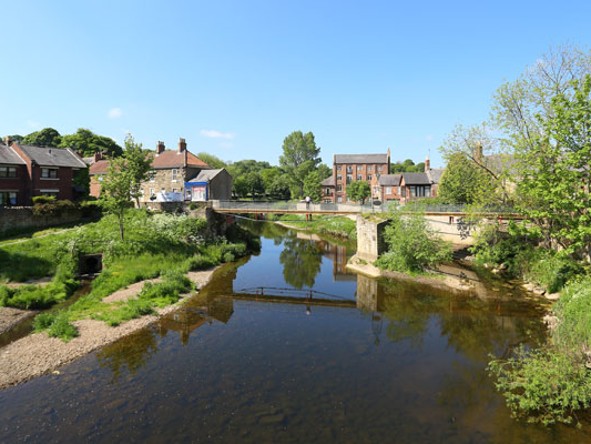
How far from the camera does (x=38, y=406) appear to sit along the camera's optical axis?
1211 cm

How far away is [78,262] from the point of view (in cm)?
2836

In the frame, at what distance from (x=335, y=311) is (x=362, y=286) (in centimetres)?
645

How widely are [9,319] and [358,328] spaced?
20581 mm

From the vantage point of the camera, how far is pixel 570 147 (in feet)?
68.6

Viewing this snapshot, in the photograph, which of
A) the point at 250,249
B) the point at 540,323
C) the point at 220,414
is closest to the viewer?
the point at 220,414

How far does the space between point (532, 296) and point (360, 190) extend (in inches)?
1987

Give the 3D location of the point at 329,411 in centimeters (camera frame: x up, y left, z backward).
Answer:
(-716, -129, -1256)

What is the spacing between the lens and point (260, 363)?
51.9 feet

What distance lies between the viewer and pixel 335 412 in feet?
41.1

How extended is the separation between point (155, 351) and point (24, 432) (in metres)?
6.11

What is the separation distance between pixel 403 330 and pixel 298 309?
7085mm

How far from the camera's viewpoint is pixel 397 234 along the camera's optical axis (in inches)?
1268

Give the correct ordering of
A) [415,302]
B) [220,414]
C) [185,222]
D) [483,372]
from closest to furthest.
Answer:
1. [220,414]
2. [483,372]
3. [415,302]
4. [185,222]

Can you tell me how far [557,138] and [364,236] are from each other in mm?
18973

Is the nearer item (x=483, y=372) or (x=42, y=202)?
(x=483, y=372)

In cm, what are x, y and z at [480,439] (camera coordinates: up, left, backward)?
(-731, -623, -1138)

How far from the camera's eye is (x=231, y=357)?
53.3ft

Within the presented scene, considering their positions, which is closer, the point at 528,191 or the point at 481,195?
the point at 528,191

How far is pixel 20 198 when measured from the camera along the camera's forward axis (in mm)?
40064

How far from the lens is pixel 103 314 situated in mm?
19774

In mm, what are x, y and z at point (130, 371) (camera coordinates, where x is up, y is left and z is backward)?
(-6793, 7531, -14782)

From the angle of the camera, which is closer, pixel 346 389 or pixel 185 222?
pixel 346 389
